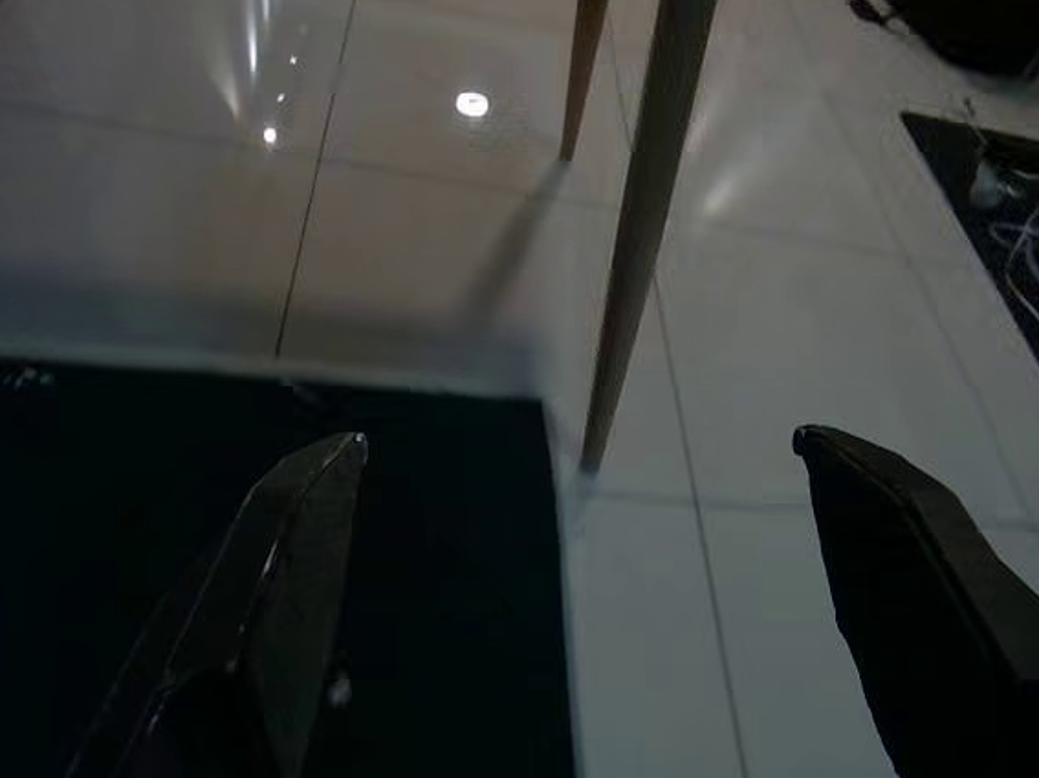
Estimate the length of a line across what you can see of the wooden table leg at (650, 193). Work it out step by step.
True size: about 4.2 cm
Edge pixels: (623, 189), (670, 197)
Size in the image = sqrt((670 - 623)^2 + (197 - 189)^2) = 48 px
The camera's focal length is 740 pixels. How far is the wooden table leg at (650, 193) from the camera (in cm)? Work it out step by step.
Distance from the camera = focal length * true size / size in the image = 740 * 4.2 / 48 = 64.8 cm
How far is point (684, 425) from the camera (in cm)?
101.8
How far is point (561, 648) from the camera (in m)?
0.802
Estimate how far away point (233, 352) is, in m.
0.921
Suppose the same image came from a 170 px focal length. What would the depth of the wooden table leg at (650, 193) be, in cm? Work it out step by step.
Distance from the camera = focal length * true size / size in the image = 170 * 4.2 / 48 = 14.9 cm
